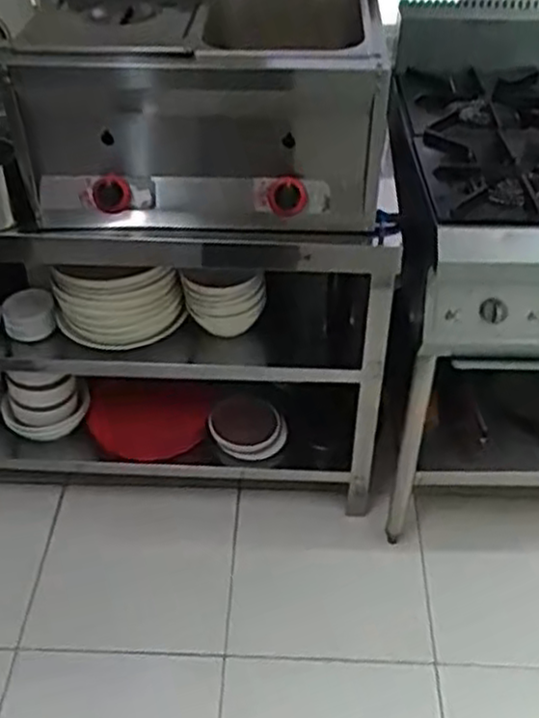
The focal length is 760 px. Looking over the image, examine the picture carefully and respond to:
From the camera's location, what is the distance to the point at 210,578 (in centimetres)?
163.8

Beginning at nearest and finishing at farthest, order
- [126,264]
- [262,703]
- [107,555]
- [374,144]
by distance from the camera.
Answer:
[374,144], [126,264], [262,703], [107,555]

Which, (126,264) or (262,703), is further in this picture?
(262,703)

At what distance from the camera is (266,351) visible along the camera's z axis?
1438 mm

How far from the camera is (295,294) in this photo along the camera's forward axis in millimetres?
1310

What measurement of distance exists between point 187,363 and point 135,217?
0.37 metres

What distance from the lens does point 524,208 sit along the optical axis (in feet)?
3.80

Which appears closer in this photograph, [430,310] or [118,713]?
[430,310]

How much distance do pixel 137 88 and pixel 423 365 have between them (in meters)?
0.63

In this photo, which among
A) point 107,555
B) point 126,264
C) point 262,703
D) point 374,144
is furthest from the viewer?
point 107,555

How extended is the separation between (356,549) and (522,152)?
884 millimetres

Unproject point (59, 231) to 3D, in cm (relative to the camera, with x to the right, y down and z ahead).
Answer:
(-33.4, -20.2, 120.8)

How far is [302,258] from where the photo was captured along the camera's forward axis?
1.24 m

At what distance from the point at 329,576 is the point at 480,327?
26.95 inches

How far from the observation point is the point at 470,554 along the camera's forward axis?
1611 millimetres

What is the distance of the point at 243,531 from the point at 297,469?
191 millimetres

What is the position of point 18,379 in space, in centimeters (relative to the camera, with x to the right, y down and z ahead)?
(-50.0, 4.0, 152.4)

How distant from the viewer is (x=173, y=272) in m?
1.32

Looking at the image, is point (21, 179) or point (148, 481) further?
point (148, 481)

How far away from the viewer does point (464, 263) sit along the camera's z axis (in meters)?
1.12

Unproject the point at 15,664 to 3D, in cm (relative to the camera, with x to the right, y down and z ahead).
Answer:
(-50.0, 60.3, 151.9)

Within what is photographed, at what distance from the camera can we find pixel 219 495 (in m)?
1.76

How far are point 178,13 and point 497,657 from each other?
131.6 cm
